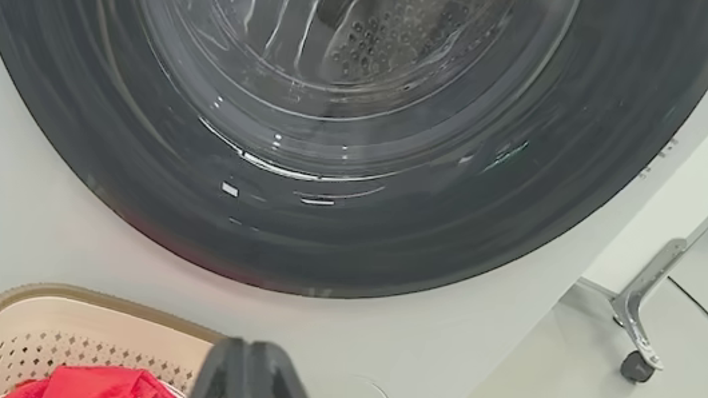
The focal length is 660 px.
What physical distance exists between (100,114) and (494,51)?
266 millimetres

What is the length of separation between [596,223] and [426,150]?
0.14 metres

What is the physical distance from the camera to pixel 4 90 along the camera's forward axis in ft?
1.44

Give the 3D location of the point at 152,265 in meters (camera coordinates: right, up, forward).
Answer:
(-0.160, -0.054, 0.516)

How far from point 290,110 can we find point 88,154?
148mm

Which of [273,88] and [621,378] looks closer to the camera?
[273,88]

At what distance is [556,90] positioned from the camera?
44.8 cm

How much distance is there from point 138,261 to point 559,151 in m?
0.32

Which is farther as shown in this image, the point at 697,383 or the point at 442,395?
the point at 697,383

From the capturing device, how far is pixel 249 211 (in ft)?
1.50

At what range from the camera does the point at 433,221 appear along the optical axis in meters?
0.47

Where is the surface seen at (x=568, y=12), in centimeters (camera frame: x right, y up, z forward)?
(13.1, 11.5, 44.6)

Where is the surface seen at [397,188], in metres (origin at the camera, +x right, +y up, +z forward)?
(0.029, 0.005, 0.470)

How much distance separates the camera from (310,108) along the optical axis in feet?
1.62

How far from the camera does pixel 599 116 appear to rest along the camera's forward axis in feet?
1.43

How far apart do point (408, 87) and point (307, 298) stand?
0.18m

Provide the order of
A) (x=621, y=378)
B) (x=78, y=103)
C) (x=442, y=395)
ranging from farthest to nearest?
(x=621, y=378) → (x=442, y=395) → (x=78, y=103)

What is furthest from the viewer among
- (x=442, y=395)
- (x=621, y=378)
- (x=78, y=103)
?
(x=621, y=378)

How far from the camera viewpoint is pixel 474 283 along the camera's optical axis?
21.13 inches

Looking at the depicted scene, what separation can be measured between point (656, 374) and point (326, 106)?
999 millimetres

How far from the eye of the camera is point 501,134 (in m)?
0.46

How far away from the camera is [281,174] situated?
1.545 ft
